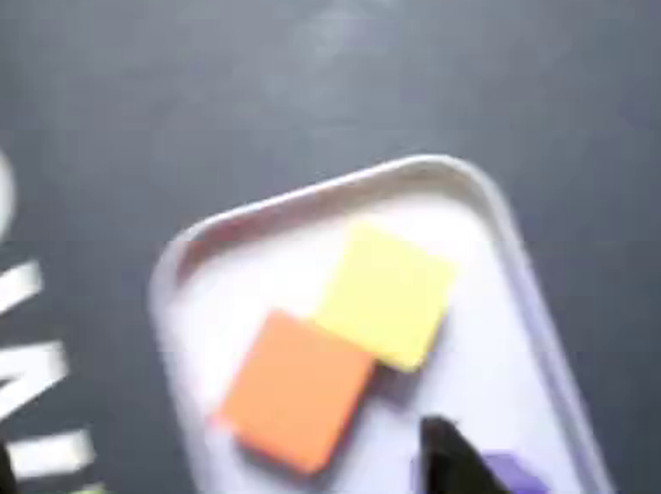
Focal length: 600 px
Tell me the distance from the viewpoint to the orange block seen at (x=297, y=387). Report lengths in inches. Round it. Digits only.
5

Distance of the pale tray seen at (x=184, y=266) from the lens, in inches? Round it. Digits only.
6

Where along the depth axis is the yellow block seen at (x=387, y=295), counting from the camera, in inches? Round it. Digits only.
5

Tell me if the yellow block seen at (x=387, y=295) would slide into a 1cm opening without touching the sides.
No.

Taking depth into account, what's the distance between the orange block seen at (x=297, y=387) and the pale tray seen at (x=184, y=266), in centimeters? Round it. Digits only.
4

